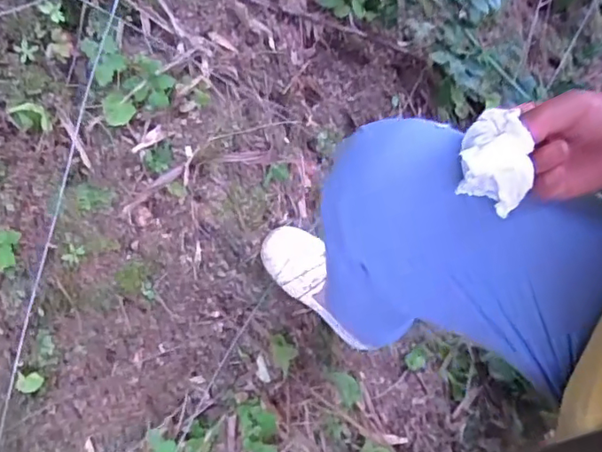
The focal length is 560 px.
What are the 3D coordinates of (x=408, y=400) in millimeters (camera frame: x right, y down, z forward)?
(176, 286, 911)

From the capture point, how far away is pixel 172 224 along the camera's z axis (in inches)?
25.48

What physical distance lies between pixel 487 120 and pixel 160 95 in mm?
383

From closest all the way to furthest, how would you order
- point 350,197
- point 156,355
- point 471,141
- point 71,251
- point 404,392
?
point 471,141
point 350,197
point 71,251
point 156,355
point 404,392

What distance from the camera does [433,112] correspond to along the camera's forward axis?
86.3 cm

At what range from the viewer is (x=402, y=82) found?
2.653ft

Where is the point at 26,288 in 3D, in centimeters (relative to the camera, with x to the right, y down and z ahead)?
(-26.3, 5.9, 53.4)

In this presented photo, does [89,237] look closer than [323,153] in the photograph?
Yes

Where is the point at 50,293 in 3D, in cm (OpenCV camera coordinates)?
(-24.8, 6.7, 55.3)

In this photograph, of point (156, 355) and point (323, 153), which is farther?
point (323, 153)

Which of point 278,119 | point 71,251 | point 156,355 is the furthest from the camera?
point 278,119

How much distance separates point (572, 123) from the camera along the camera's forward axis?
37.7cm

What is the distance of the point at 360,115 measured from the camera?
0.79 metres

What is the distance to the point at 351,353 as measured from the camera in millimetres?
856

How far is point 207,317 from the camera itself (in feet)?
2.19

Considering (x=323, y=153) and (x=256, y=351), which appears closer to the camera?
(x=256, y=351)

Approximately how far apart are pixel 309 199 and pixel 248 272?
137 millimetres

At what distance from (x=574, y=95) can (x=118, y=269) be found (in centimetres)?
47.4

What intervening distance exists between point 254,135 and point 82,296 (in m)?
0.29

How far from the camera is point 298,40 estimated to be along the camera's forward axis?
29.08 inches

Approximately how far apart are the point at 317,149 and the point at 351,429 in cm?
42.4

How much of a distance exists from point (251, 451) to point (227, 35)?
50.2 cm

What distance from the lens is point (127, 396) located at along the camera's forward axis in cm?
62.1
